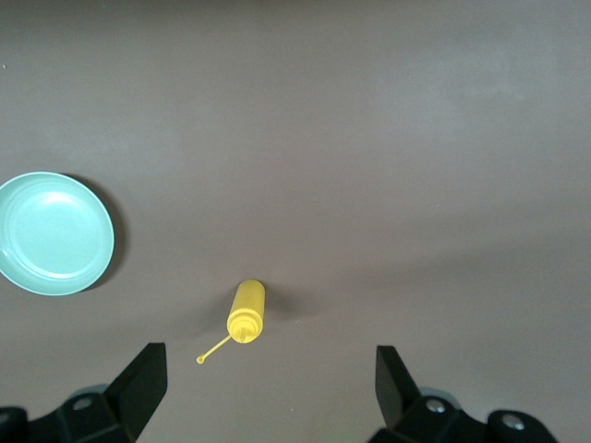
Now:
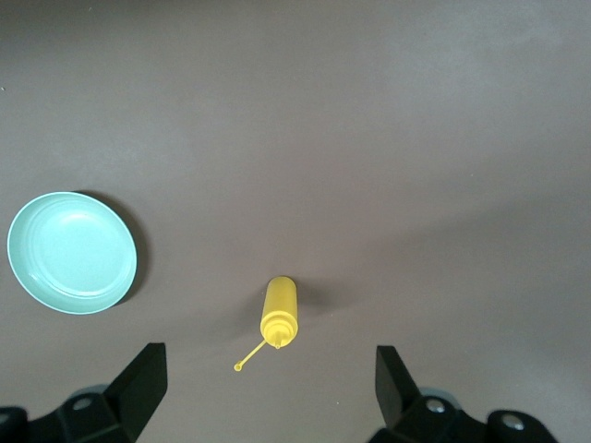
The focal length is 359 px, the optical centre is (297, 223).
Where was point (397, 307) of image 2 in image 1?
[358, 321]
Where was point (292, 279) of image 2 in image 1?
[262, 283]
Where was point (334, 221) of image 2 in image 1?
[308, 232]
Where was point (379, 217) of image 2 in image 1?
[350, 233]
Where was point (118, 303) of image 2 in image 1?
[88, 288]
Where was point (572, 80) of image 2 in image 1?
[530, 133]
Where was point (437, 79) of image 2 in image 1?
[415, 115]
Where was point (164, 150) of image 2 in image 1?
[156, 146]
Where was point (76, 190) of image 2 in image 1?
[63, 172]
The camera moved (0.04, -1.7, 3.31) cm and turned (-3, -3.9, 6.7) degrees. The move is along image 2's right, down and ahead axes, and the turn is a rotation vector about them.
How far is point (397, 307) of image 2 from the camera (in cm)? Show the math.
Same point in image 1: (358, 321)
Lens distortion: small
Corrected for the turn = (358, 321) rotated by (3, 3.9, -6.7) degrees = (393, 293)
Shift in y = 293 - 307 = -14 px
Pixels from centre = 293 - 223 = 70 px
Depth = (focal length × move down - pixels from centre × move ahead) / shift = (359 × (-1.7) - 70 × 3.31) / (-14) = (-610.3 - 231.7) / (-14) = -842 / (-14) = 60.1 cm
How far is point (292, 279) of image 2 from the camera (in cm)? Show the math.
Same point in image 1: (262, 283)
Lens distortion: small
Corrected for the turn = (262, 283) rotated by (3, 3.9, -6.7) degrees = (293, 266)
Shift in y = 266 - 279 = -13 px
Pixels from centre = 266 - 223 = 43 px
Depth = (focal length × move down - pixels from centre × move ahead) / shift = (359 × (-1.7) - 43 × 3.31) / (-13) = (-610.3 - 142.33) / (-13) = -752.63 / (-13) = 57.9 cm
